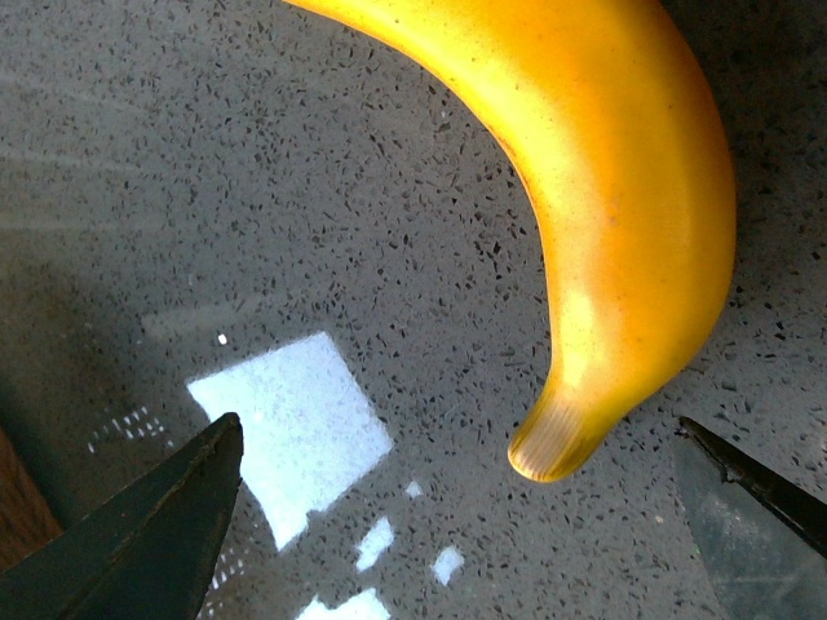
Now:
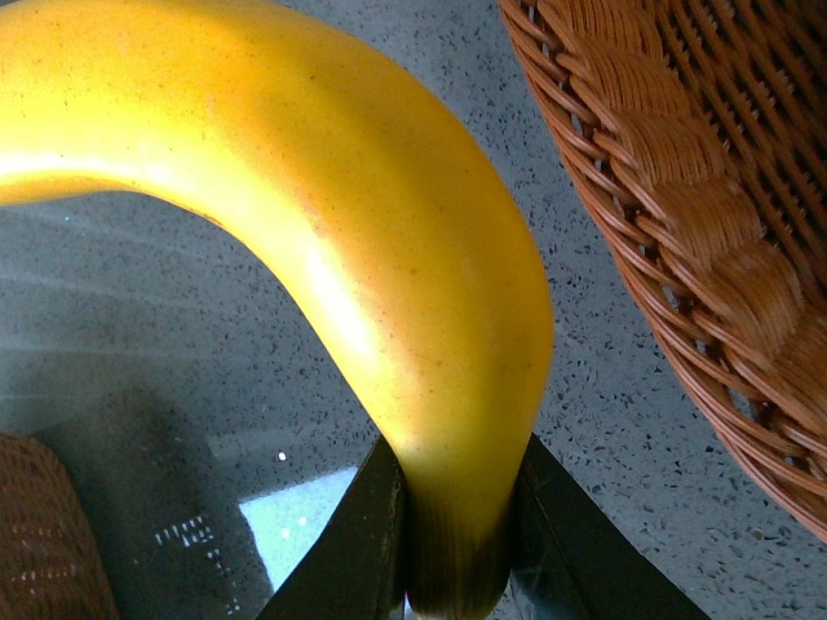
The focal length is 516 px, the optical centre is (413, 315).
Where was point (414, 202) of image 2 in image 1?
moved
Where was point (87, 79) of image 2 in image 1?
out of view
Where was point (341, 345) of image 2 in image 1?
moved
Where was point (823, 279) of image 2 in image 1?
out of view
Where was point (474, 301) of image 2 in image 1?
moved
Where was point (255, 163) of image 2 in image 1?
moved
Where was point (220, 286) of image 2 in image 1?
[105, 112]
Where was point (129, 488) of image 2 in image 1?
[42, 387]
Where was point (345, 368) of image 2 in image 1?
moved
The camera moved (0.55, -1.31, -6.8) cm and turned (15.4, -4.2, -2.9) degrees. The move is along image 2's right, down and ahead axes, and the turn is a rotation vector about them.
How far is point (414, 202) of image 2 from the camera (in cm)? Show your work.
Same point in image 1: it moved, so can't triangulate
Depth by eye ≈ 6.5 cm
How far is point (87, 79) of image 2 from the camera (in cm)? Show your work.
Same point in image 1: out of view, so can't triangulate
Depth by eye ≈ 6.8 cm
